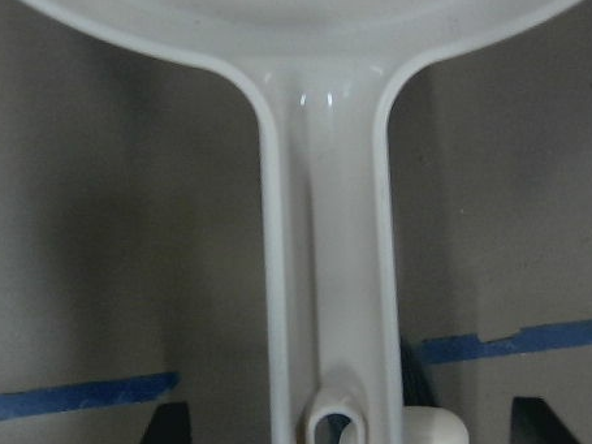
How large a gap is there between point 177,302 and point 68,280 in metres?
0.039

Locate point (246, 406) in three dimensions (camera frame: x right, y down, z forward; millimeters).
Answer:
(-18, 68, 224)

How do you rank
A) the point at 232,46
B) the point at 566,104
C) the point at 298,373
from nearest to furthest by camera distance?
the point at 298,373 < the point at 232,46 < the point at 566,104

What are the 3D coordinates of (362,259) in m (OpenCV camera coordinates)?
(0.016, 0.009, 0.141)

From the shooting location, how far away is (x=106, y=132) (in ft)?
0.662

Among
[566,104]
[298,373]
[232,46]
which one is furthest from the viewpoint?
[566,104]

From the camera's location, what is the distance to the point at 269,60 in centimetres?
14.2

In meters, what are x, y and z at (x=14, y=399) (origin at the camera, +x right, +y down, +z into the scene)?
(-0.101, 0.064, 0.220)

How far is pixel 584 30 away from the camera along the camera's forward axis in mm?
201

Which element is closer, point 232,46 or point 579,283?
point 232,46

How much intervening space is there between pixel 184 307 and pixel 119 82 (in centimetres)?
8.0

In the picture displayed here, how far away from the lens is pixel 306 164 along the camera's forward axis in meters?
0.143

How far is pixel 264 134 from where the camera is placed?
13.7cm

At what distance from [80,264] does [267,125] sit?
10.8cm

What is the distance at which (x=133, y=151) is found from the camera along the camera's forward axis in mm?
203

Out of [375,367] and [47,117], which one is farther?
[47,117]

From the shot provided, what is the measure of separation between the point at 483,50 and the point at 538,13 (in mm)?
61

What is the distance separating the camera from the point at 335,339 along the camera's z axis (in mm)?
144

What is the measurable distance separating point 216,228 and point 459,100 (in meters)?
0.094

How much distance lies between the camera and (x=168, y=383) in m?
0.221

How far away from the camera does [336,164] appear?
0.143 metres

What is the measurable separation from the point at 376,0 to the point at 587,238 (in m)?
0.113

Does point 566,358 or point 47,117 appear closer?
point 47,117
